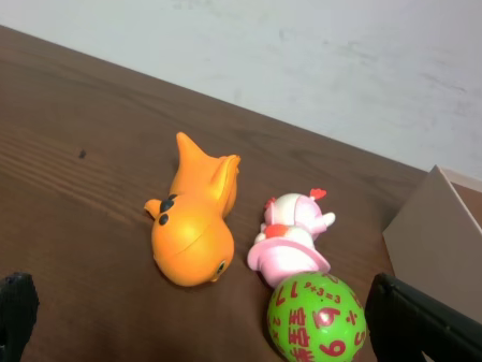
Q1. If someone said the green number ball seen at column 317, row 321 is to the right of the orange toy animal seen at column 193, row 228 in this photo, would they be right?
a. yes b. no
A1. a

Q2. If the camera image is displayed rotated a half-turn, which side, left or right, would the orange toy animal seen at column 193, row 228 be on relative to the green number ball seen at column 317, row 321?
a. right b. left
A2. a

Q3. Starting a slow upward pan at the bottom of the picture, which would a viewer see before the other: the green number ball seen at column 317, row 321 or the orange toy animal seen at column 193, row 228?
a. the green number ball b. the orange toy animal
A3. a

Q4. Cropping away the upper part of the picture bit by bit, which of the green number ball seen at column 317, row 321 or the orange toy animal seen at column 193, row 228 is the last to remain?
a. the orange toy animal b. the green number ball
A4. b

